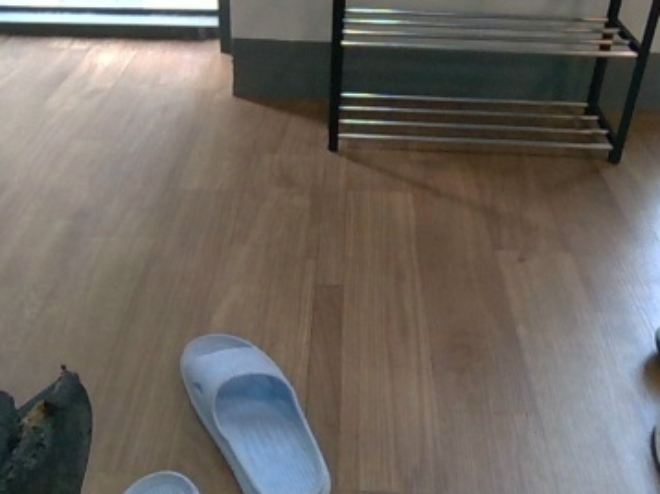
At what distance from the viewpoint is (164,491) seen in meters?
0.627

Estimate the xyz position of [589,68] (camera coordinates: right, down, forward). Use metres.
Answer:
(0.473, -0.326, 1.345)

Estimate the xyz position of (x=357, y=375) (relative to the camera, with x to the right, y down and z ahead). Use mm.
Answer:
(30, 141, 804)

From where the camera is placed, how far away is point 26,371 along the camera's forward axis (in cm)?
79.3

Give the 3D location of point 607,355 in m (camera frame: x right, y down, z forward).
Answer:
(0.313, 0.122, 0.833)

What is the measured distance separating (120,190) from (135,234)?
146 mm

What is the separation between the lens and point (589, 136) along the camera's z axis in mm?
1298

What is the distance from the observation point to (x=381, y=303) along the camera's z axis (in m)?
0.903

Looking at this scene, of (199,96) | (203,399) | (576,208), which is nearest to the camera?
(203,399)

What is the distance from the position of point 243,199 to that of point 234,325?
1.017 feet

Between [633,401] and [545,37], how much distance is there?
744 millimetres

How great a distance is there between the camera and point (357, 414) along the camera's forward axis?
2.490ft

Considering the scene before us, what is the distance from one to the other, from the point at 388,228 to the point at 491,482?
1.444 feet

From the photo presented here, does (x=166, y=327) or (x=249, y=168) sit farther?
(x=249, y=168)

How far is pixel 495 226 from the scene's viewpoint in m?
1.056

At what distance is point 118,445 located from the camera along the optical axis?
717 millimetres

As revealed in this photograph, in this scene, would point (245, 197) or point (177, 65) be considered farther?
point (177, 65)

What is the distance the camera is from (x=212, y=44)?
1767 millimetres

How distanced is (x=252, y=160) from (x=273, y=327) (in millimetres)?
452

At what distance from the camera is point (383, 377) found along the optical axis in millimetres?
802

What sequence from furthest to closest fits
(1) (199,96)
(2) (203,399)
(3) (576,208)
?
(1) (199,96) → (3) (576,208) → (2) (203,399)

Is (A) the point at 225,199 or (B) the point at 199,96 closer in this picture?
(A) the point at 225,199

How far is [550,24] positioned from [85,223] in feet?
2.808
